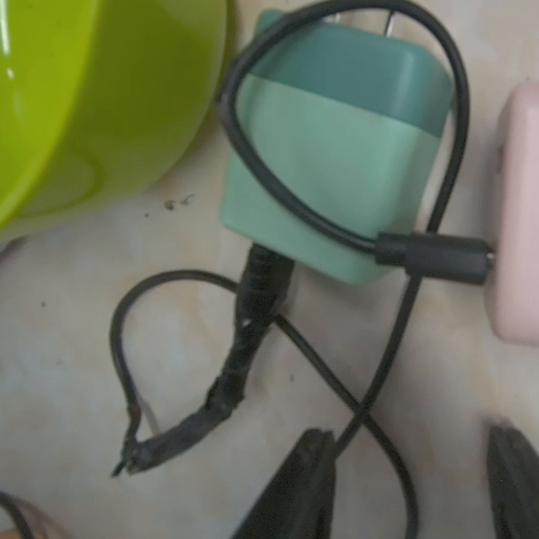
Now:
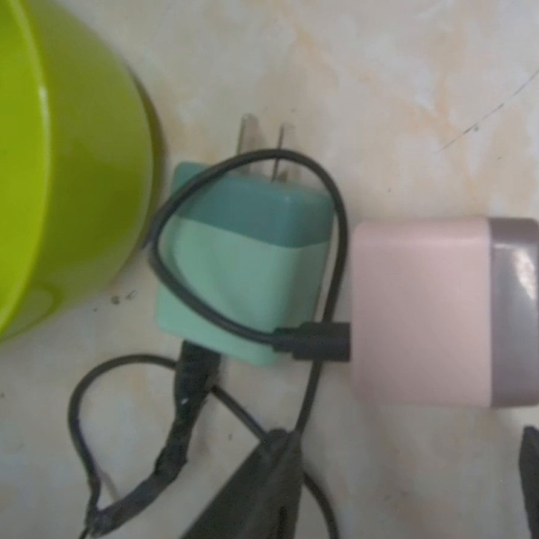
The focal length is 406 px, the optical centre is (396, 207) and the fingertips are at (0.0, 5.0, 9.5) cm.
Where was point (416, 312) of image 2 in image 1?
out of view
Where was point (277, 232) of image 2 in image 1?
[392, 101]
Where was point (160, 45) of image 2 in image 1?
out of view
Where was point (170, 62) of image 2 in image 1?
out of view
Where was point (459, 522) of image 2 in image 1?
out of view
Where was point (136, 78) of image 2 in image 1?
out of view
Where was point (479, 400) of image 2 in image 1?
out of view
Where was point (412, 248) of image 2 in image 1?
out of view
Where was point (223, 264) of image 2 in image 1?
[314, 142]
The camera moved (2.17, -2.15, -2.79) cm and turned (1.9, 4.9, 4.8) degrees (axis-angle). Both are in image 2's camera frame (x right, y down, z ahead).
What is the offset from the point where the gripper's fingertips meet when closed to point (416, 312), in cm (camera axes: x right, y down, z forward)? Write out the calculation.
Same point in image 1: out of view, so can't triangulate
Depth by eye ≈ 9.3 cm
Right of the camera = (x - centre x) * depth / focal length = (416 - 396) * 9.3 / 406 = 0.5 cm
Down from the camera = (y - centre y) * depth / focal length = (312 - 207) * 9.3 / 406 = 2.4 cm
Offset = (right, down, depth) - fingertips = (0.5, 2.4, 9.3) - (0.0, 5.0, 9.5) = (0.5, -2.6, -0.2) cm
Between the fingers? no
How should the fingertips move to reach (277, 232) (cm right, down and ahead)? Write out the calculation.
Same point in image 1: (392, 101)
Lens distortion: small
With the camera's turn undone = (392, 101) rotated by (-1.9, -4.9, -4.8) degrees = (349, 117)
Shift in y = 117 - 232 = -115 px
Pixels from centre = 117 - 207 = -90 px
Depth = (focal length * move down - pixels from centre * move ahead) / shift = (406 * (-2.15) - (-90) * (-2.79)) / (-115) = (-872.9 - 251.1) / (-115) = -1124 / (-115) = 9.8 cm
Right of the camera = (x - centre x) * depth / focal length = (277 - 396) * 9.8 / 406 = -2.9 cm
Down from the camera = (y - centre y) * depth / focal length = (232 - 207) * 9.8 / 406 = 0.6 cm
Offset = (right, down, depth) - fingertips = (-2.9, 0.6, 9.8) - (0.0, 5.0, 9.5) = (-2.9, -4.4, 0.3) cm
Between the fingers? no
